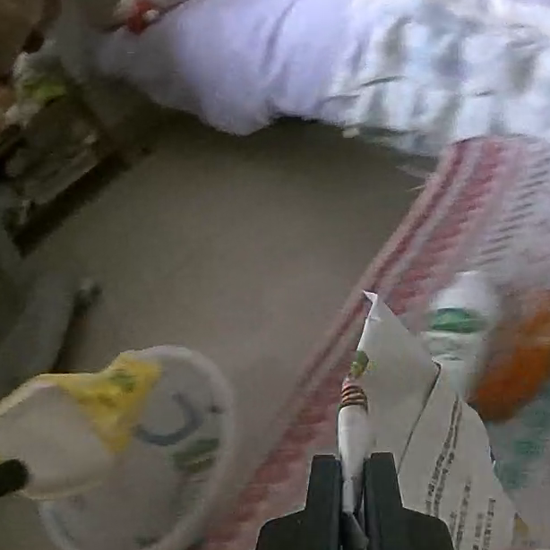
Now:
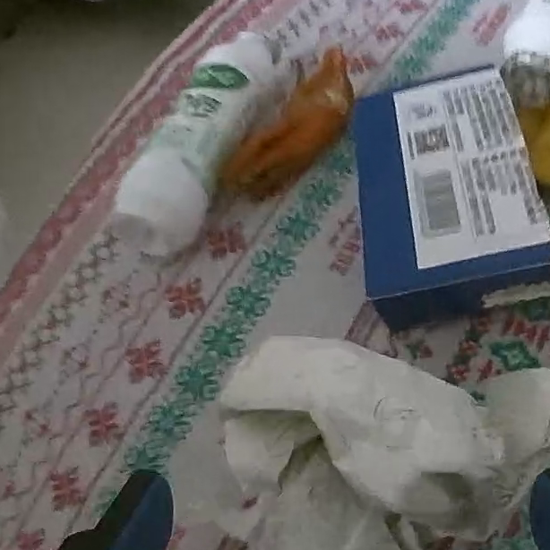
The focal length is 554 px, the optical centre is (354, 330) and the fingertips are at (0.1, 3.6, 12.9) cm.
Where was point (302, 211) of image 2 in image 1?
[532, 436]
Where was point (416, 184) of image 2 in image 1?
out of view
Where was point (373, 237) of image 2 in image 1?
out of view
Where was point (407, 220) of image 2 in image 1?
out of view
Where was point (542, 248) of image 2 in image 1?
out of view
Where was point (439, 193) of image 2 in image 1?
out of view
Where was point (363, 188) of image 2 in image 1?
out of view
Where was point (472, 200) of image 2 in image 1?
out of view
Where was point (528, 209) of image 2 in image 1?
out of view
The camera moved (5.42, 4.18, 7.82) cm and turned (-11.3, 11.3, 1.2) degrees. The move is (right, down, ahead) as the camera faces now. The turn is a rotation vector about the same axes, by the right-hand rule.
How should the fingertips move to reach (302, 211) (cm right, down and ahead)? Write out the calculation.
Same point in image 1: (532, 436)
Lens distortion: too large to triangulate
Depth by eye ~ 20.5 cm
Right of the camera = (x - centre x) * depth / focal length = (302 - 354) * 20.5 / 554 = -1.9 cm
Down from the camera = (y - centre y) * depth / focal length = (211 - 330) * 20.5 / 554 = -4.4 cm
From the fingertips = (right, down, depth) - fingertips = (-1.9, -4.4, 20.5) - (0.1, 3.6, 12.9) = (-2.0, -8.0, 7.6) cm
Between the fingers? no
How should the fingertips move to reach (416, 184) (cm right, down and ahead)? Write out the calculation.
Same point in image 1: out of view, so can't triangulate
Depth by eye ~ 16.7 cm
Right of the camera ~ 1.9 cm
Down from the camera ~ -4.6 cm
From the fingertips = (right, down, depth) - fingertips = (1.9, -4.6, 16.7) - (0.1, 3.6, 12.9) = (1.8, -8.2, 3.8) cm
Between the fingers? no
